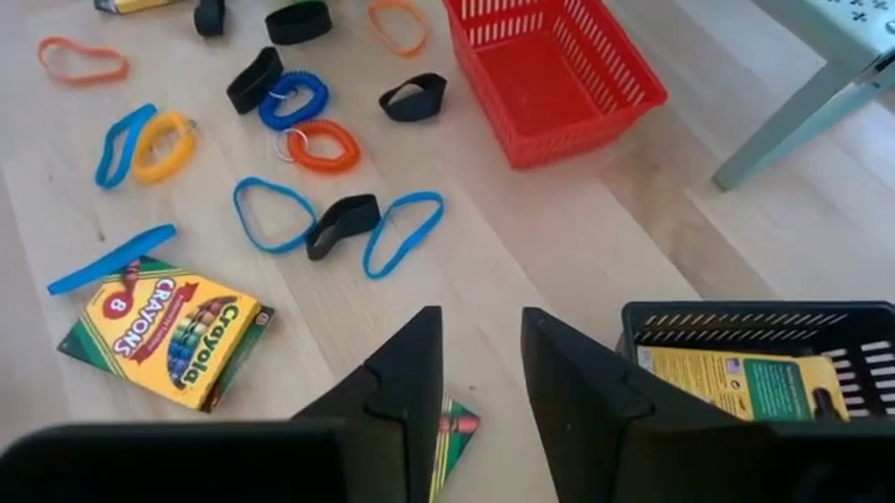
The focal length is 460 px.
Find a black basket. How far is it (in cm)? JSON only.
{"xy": [843, 330], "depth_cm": 26.4}
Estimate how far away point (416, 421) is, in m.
0.061
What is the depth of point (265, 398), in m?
0.271
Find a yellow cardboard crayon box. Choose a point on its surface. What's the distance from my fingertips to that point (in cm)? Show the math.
Where the fingertips would meet: at (489, 326), depth ≈ 10.9 cm
Yellow cardboard crayon box: at (169, 327), depth ≈ 27.6 cm
Ahead = object depth − fingertip depth = 27.6 − 10.9 = 16.7 cm
Right of the fingertips ≈ -17.9 cm
Down from the fingertips ≈ 2.9 cm
Distance = √(ahead² + right² + down²) = √(16.7² + (-17.9)² + 2.9²) = 24.7 cm
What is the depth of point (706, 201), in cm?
33.8
